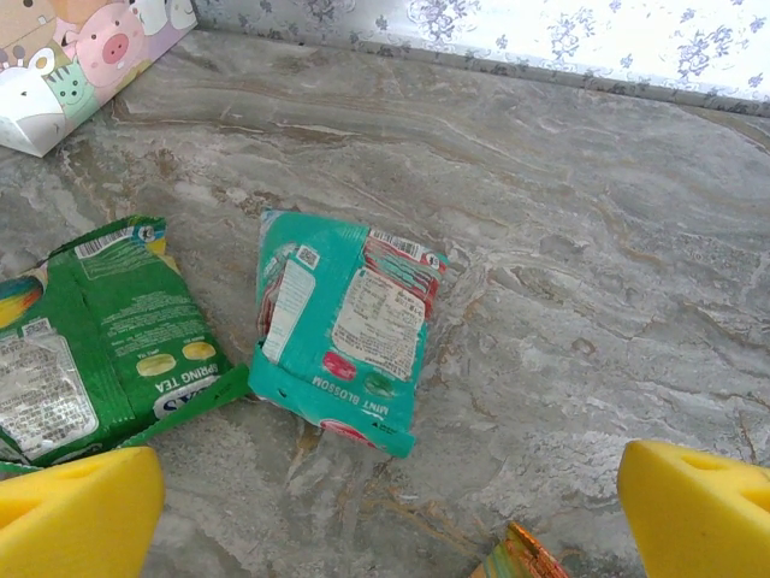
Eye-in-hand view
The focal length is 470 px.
> Find the true width of the teal packet near (345, 289). Use inches. A rough figure will do. Say it as you would aloud.
Four inches.
> the depth at the teal packet near (345, 289), in inches? A rough figure will do. Say it as you would aloud.
Ten inches.
